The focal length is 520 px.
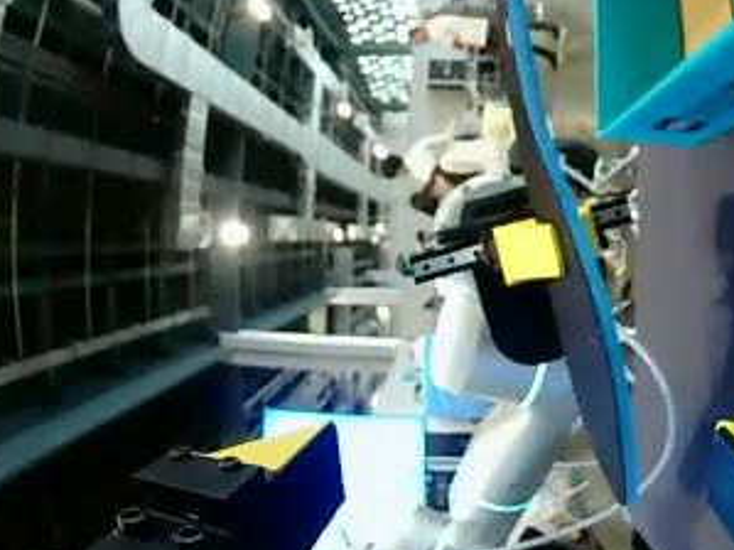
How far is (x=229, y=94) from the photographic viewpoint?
632.6 cm

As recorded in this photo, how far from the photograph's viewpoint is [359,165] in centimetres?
802.6

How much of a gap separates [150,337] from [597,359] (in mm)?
6513

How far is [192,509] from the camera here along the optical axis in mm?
80

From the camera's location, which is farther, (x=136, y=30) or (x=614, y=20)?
(x=136, y=30)

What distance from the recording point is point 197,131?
20.111 ft

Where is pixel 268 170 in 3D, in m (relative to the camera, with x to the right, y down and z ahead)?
(-1.568, -1.551, 7.817)

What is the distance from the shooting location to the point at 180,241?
20.900ft

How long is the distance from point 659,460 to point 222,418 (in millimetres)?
6904

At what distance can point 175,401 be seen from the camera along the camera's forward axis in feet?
19.41

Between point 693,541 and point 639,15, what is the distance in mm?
752

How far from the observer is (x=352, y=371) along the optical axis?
648.1 centimetres

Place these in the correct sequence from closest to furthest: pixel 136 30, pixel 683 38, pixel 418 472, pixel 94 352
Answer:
pixel 683 38, pixel 418 472, pixel 136 30, pixel 94 352

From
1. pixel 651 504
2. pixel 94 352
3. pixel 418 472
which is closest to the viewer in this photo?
pixel 651 504

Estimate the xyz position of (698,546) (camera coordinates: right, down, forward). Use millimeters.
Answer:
(411, 384, 523)

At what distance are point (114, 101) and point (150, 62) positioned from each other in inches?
22.17

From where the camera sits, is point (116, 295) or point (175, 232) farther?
point (175, 232)

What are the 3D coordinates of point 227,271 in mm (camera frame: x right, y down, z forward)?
(-1969, -30, 7040)

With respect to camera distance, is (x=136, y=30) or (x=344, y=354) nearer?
(x=136, y=30)

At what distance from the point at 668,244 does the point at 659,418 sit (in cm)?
28.0

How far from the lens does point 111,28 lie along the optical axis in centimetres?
437.6

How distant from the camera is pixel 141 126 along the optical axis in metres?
5.37

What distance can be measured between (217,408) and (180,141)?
11.360 ft
